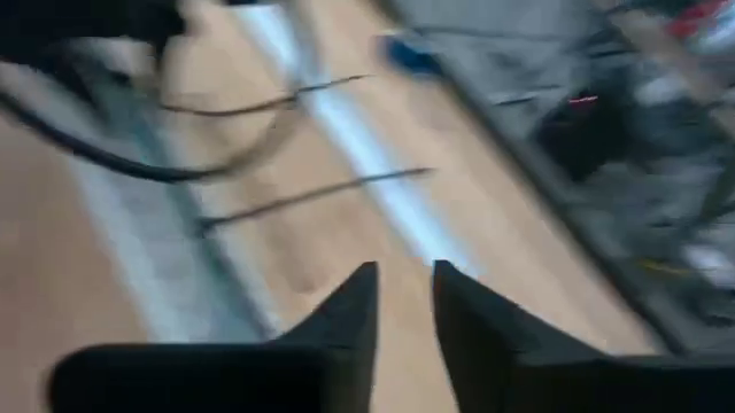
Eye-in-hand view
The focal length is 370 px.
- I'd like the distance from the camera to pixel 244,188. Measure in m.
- Roughly 0.285 m.
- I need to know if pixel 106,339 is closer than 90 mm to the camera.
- No.
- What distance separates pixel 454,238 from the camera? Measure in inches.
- Roughly 14.7 in.
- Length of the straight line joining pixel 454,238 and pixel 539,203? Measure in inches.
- Roughly 7.5 in.
